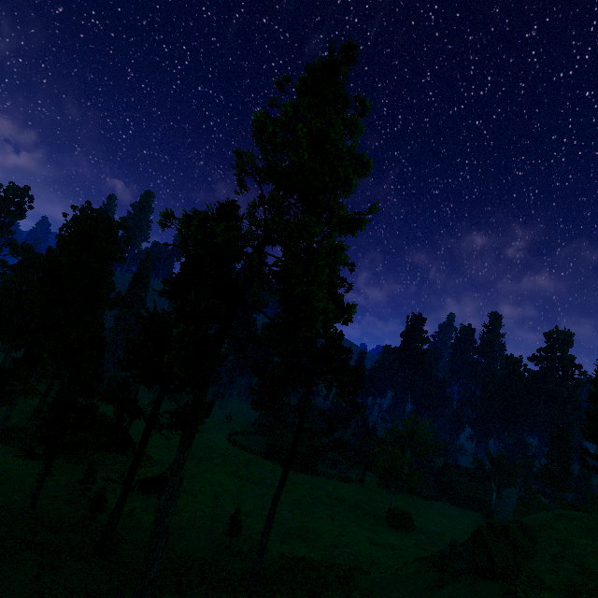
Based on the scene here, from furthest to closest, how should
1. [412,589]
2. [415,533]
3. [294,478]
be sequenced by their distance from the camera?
1. [294,478]
2. [415,533]
3. [412,589]

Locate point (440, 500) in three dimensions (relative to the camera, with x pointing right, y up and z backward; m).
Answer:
(32.16, -45.75, -67.94)

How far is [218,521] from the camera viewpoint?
114ft

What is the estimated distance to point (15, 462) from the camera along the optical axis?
36031 millimetres

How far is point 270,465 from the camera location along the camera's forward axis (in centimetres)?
5597

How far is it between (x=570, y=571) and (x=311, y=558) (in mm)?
21372

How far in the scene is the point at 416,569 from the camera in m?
27.5

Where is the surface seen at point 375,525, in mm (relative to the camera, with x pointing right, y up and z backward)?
(10880, -32373, -42719)

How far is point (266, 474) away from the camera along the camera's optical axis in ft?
172

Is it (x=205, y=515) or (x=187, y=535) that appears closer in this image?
(x=187, y=535)

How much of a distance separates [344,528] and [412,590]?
16.1 meters

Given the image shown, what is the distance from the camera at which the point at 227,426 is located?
79.1m

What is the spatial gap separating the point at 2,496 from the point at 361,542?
37.5 meters

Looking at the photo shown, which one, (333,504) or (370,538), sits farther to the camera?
(333,504)

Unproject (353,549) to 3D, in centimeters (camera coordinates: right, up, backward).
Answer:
(603, -2766, -3297)

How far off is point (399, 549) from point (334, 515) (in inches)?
481

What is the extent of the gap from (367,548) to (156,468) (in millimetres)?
31535

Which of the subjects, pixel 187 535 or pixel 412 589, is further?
pixel 187 535

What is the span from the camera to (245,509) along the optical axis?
3950 centimetres

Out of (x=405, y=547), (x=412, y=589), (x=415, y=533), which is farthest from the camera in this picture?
(x=415, y=533)

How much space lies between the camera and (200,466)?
49.6 m

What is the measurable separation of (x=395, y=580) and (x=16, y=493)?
37.3 m

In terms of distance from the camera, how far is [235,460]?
5434cm
